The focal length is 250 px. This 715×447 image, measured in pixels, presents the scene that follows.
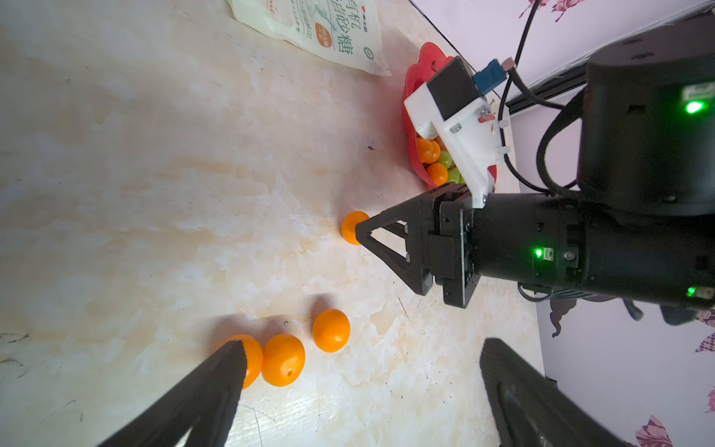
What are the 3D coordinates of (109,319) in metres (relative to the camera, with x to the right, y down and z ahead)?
(-0.146, 0.058, 0.145)

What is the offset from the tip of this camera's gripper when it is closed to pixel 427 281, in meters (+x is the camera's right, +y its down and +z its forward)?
(0.049, -0.005, 0.085)

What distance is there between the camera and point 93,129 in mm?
152

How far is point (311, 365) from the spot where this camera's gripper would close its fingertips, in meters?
0.154

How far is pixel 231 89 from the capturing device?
0.693 feet

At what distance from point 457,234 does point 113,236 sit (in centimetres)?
20.7

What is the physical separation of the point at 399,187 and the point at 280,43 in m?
0.205

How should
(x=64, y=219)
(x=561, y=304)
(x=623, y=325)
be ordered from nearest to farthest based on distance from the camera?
(x=64, y=219), (x=623, y=325), (x=561, y=304)

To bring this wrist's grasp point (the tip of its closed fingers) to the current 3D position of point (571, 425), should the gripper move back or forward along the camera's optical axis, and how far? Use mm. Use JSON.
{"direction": "back", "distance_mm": 38}

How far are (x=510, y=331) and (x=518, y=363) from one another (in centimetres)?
53.7

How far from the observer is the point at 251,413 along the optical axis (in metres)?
0.185

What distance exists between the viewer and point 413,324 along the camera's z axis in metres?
0.317

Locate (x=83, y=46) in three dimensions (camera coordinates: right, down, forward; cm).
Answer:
(-17.2, -9.6, 15.4)

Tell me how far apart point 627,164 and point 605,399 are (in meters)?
0.775

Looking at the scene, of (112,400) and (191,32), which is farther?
(191,32)

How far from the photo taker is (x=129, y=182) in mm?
159

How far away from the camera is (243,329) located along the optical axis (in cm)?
19.0

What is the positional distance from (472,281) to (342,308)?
0.133 meters

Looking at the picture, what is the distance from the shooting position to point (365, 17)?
1.082 feet

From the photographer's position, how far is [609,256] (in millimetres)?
129

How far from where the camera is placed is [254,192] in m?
0.211

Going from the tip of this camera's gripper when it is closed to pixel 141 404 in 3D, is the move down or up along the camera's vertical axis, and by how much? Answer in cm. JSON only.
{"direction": "down", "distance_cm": 5.6}

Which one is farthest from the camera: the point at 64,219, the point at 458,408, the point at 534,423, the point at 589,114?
the point at 458,408

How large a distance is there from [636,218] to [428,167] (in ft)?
0.836

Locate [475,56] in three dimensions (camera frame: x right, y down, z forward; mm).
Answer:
(285, -362, 622)

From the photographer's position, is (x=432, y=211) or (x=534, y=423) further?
(x=432, y=211)

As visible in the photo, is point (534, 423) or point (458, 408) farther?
point (458, 408)
